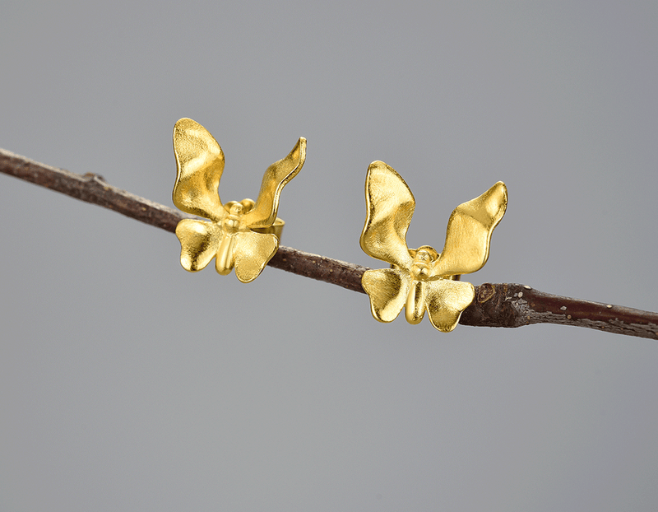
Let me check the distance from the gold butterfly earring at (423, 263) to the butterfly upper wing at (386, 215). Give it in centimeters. 0.6
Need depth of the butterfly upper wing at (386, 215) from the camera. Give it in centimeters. 9.1
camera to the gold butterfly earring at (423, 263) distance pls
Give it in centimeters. 9.0
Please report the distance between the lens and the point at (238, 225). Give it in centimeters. 9.7
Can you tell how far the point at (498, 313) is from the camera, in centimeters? 8.8
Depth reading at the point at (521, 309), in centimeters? 8.7
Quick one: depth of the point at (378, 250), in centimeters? 9.1
